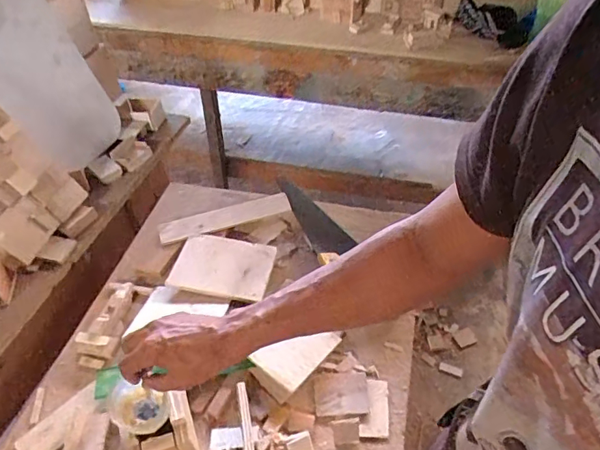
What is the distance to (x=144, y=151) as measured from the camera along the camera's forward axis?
41.32 inches

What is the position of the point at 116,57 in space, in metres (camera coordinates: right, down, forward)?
(-0.554, -0.505, 1.467)

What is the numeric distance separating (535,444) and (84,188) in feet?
2.832

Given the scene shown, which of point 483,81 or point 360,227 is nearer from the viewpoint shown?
point 360,227

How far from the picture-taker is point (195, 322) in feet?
1.743

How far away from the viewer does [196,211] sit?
934 millimetres

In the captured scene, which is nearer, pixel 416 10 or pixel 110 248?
pixel 110 248

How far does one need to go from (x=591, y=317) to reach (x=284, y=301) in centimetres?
31.3

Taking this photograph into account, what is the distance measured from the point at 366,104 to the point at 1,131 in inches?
41.25

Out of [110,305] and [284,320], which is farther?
[110,305]

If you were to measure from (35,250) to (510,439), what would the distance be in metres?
0.788

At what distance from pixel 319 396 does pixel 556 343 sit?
466 mm

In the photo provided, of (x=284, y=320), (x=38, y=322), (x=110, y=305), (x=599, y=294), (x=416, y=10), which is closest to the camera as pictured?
(x=599, y=294)

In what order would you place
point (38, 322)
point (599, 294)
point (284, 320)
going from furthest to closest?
point (38, 322)
point (284, 320)
point (599, 294)

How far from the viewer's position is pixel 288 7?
62.42 inches

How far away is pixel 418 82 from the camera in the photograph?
1.461 meters

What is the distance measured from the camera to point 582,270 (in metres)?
0.247

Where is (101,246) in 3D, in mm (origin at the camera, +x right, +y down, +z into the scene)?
(-375, 40, 920)

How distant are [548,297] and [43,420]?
674mm

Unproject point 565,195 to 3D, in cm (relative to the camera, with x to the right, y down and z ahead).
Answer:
(14.7, -1.6, 26.9)

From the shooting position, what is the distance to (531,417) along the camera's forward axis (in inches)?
11.64

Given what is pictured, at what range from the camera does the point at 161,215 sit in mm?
922

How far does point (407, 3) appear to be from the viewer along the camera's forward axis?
4.745 ft
